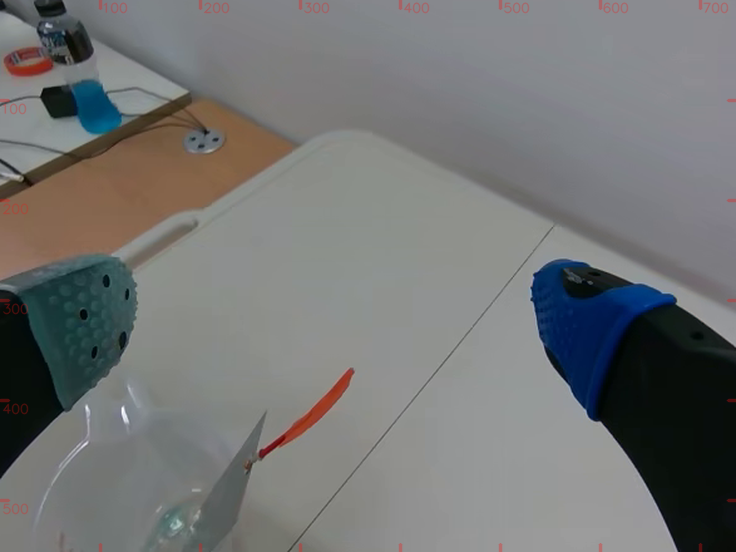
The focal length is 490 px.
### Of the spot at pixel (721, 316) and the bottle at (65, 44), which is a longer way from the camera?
The bottle at (65, 44).

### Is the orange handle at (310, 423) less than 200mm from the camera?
No.

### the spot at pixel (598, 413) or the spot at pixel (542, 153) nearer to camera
The spot at pixel (598, 413).

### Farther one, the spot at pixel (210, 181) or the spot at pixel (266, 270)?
The spot at pixel (210, 181).

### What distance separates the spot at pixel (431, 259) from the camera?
447mm.

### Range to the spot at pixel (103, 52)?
1073mm.

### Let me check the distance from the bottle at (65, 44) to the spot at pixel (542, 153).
748mm.

